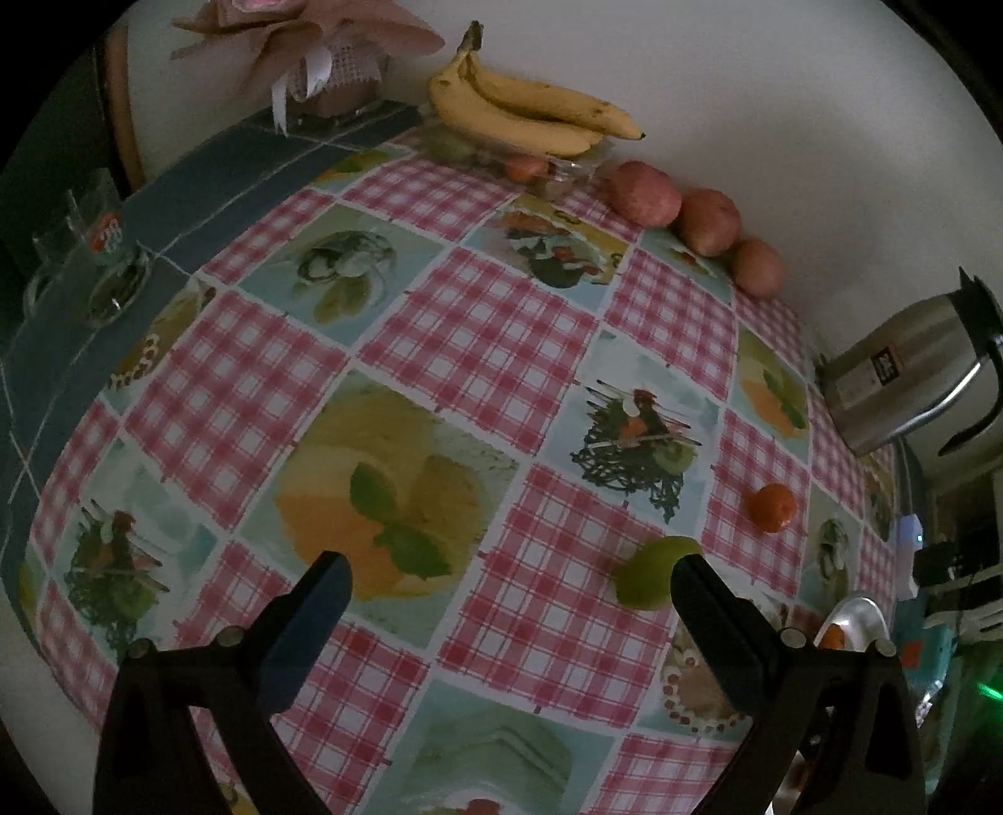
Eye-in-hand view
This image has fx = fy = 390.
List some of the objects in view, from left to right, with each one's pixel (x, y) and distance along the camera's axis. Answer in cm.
green fruit: [441, 144], 29.4 cm
orange tomato: [521, 168], 30.3 cm
clear plastic container: [548, 178], 30.1 cm
red potato: [641, 193], 30.4 cm
green fruit: [642, 582], 18.1 cm
green fruit: [674, 457], 24.3 cm
red potato: [708, 223], 32.0 cm
red potato: [755, 268], 32.4 cm
orange tomato: [773, 508], 22.2 cm

